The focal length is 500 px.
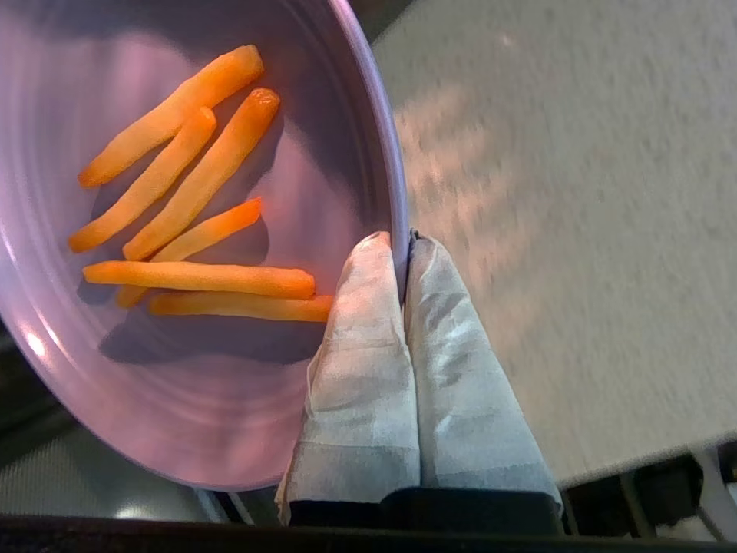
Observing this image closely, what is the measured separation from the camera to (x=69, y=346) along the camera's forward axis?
19.7 centimetres

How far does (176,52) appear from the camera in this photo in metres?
0.171

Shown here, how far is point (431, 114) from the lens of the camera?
228mm

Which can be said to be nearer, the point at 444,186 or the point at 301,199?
the point at 301,199

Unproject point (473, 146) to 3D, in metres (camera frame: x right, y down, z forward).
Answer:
(0.046, -0.058, 0.224)

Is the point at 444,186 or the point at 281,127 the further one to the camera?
the point at 444,186

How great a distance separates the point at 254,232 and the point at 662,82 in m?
0.161

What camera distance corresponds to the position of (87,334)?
20.1 cm

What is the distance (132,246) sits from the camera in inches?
7.20

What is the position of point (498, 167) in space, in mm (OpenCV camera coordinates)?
(57, -48, 222)

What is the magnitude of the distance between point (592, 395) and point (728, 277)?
0.251 feet

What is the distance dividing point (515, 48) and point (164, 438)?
0.207 metres

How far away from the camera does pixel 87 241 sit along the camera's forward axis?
0.188 m

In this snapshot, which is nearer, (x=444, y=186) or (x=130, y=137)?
(x=130, y=137)

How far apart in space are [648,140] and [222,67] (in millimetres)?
161

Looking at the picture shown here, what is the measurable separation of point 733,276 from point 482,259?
0.099m

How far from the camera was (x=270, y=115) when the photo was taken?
15.9cm

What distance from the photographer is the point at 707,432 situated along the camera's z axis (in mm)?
225

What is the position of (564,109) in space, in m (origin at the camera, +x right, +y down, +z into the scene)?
(0.079, -0.068, 0.204)

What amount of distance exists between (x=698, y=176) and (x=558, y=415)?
0.409ft

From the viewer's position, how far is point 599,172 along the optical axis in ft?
0.676
